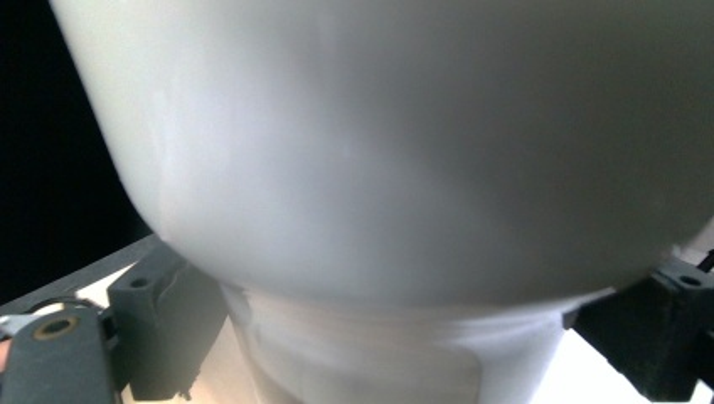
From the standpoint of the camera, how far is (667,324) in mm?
65

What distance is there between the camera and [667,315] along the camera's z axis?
6.5 cm

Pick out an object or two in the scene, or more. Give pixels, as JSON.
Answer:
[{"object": "tumbler", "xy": [396, 169]}]

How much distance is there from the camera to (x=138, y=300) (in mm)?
65
